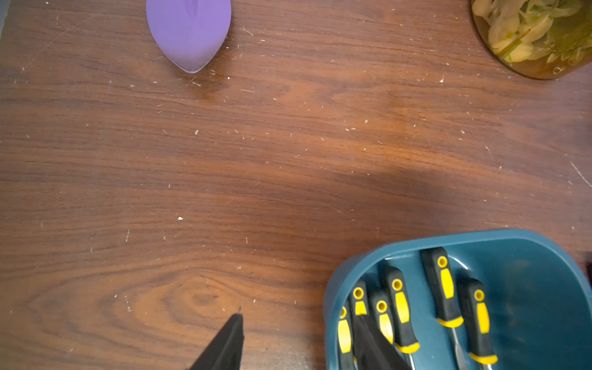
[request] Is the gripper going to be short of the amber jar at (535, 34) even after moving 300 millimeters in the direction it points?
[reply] No
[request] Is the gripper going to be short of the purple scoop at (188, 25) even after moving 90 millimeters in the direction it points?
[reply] Yes
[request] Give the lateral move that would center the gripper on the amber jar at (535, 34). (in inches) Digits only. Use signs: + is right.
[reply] +8.6
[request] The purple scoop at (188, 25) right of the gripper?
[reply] No
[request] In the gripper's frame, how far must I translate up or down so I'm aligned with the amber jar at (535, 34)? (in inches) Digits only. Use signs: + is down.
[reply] -5.1
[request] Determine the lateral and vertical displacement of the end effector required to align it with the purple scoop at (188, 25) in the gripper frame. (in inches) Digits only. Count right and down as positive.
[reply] -3.7, -5.3
